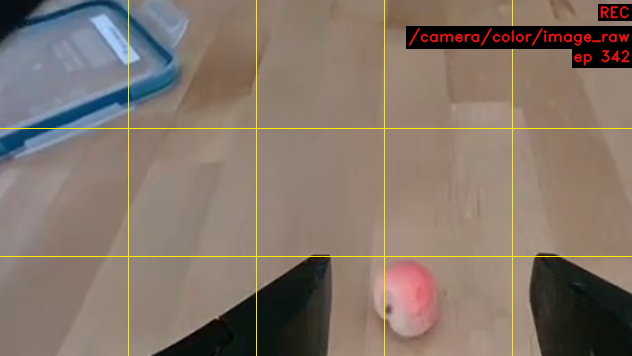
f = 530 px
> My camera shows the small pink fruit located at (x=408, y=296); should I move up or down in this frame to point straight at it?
Down.
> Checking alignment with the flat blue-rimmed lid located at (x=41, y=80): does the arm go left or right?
Left.
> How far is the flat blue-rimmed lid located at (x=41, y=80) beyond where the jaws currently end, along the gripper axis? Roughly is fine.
29cm.
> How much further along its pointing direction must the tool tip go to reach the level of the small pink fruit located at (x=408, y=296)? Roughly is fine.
10cm.
